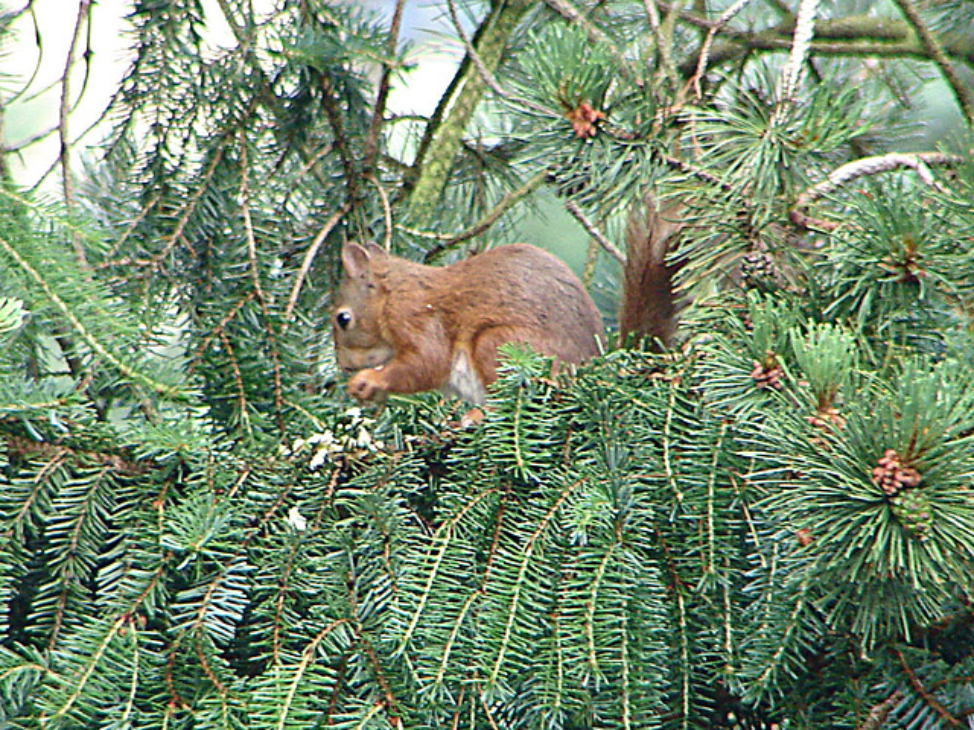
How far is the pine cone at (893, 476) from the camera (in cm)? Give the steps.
Opposite edges: (883, 454), (918, 486)
Real span ≈ 3.4 cm
Apparent span = √((918 − 883)² + (486 − 454)²) = 47 px
Focal length ≈ 10380 px
Depth = focal length × real span / apparent span = 10380 × 3.4 / 47 = 750.9 cm
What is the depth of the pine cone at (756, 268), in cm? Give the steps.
Opposite edges: (760, 251), (760, 289)
Real span ≈ 2.9 cm
Apparent span = 289 − 251 = 38 px
Depth = focal length × real span / apparent span = 10380 × 2.9 / 38 = 792.2 cm
